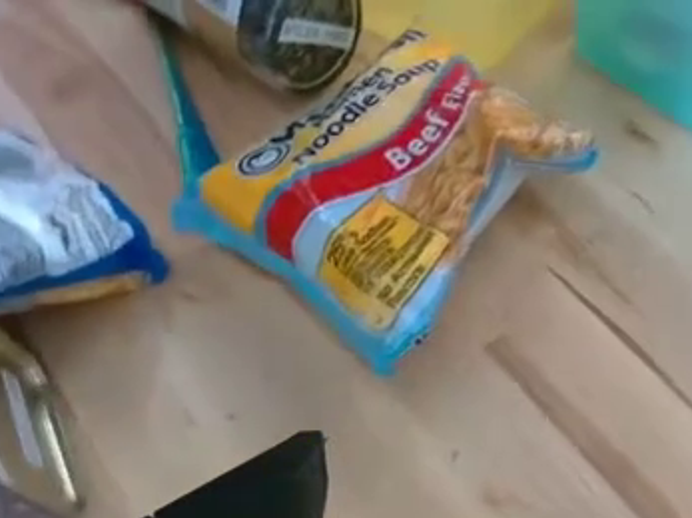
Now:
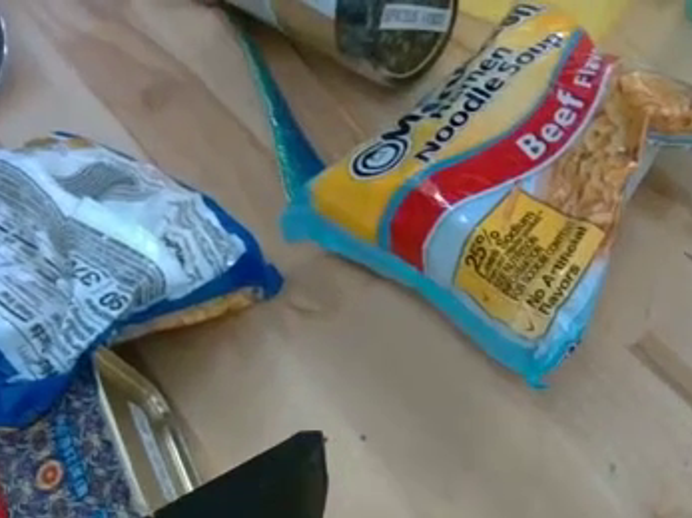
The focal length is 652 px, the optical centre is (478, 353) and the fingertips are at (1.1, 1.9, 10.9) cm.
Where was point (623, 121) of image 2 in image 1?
[478, 141]
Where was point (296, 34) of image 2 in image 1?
[205, 39]
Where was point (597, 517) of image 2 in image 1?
[437, 498]
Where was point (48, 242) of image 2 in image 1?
out of view
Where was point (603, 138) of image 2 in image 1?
[460, 155]
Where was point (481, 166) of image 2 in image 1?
[349, 172]
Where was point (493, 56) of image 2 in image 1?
[375, 75]
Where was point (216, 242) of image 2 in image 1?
[104, 226]
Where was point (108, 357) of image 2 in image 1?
out of view
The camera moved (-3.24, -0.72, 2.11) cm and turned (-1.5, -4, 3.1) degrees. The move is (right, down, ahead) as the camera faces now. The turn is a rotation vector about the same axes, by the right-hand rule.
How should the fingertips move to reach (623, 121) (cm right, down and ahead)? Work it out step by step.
Same point in image 1: (478, 141)
Lens distortion: small
Without the rotation = (478, 141) rotated by (1.5, 4, -3.1) degrees = (512, 121)
Shift in x = 512 - 623 = -111 px
Pixels from centre = 512 - 478 = 34 px
Depth = (focal length * move right - pixels from centre * move ahead) / shift = (652 * (-3.24) - 34 * 2.11) / (-111) = (-2112.48 - 71.74) / (-111) = -2184.22 / (-111) = 19.7 cm
Right of the camera = (x - centre x) * depth / focal length = (623 - 478) * 19.7 / 652 = 4.4 cm
Down from the camera = (y - centre y) * depth / focal length = (121 - 353) * 19.7 / 652 = -7.0 cm
Offset = (right, down, depth) - fingertips = (4.4, -7.0, 19.7) - (1.1, 1.9, 10.9) = (3.3, -8.9, 8.8) cm
Is that point where the fingertips would close? no
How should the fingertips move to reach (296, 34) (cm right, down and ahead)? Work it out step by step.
Same point in image 1: (205, 39)
Lens distortion: small
Without the rotation = (205, 39) rotated by (1.5, 4, -3.1) degrees = (237, 40)
Shift in x = 237 - 296 = -59 px
Pixels from centre = 237 - 478 = -241 px
Depth = (focal length * move right - pixels from centre * move ahead) / shift = (652 * (-3.24) - (-241) * 2.11) / (-59) = (-2112.48 - (-508.51)) / (-59) = -1603.97 / (-59) = 27.2 cm
Right of the camera = (x - centre x) * depth / focal length = (296 - 478) * 27.2 / 652 = -7.6 cm
Down from the camera = (y - centre y) * depth / focal length = (34 - 353) * 27.2 / 652 = -13.3 cm
Offset = (right, down, depth) - fingertips = (-7.6, -13.3, 27.2) - (1.1, 1.9, 10.9) = (-8.7, -15.2, 16.3) cm
Is that point where the fingertips would close? no
